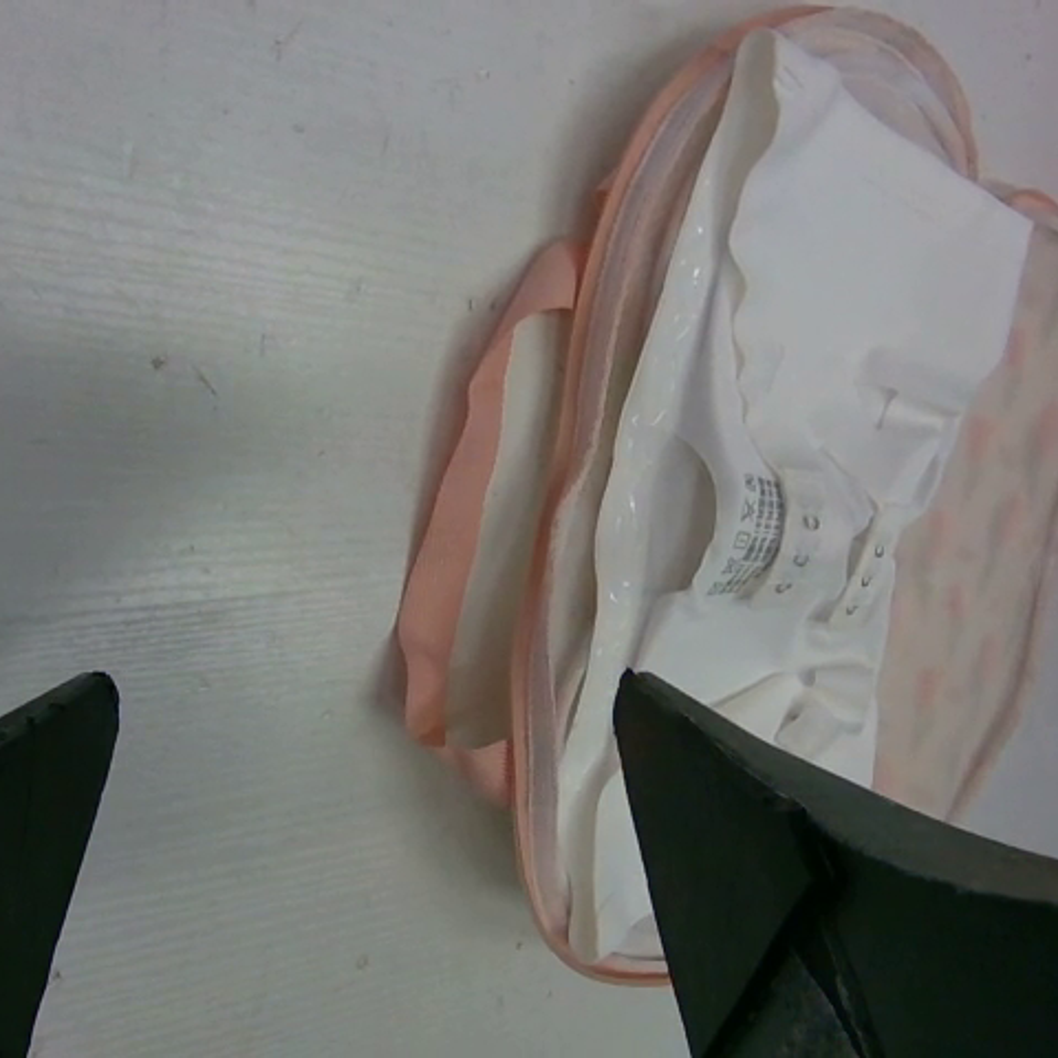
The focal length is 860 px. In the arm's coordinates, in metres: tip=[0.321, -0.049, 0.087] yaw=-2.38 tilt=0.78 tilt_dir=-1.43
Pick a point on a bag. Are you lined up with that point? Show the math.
Bag: at (763, 441)
Spot straight below the gripper: (230, 571)
Offset right in the picture: about 0.167 m
Offset up in the picture: about 0.024 m
Picture right, in the arm's axes = (cos(yaw), sin(yaw)) = (cos(-2.38), sin(-2.38)) = (-0.724, -0.690)
Picture up, in the arm's axes = (-sin(yaw), cos(yaw)) = (0.690, -0.724)
Move = offset right * picture right + offset up * picture up = 0.167 * (-0.724, -0.690) + 0.024 * (0.690, -0.724) = (-0.104, -0.133) m
Goal = tip + move = (0.321, -0.049) + (-0.104, -0.133) = (0.217, -0.182) m
Length of the move = sqrt((-0.104)^2 + (-0.133)^2) = 0.169 m
Lined up (within 0.02 m)? 0.169 >= 0.02, so no
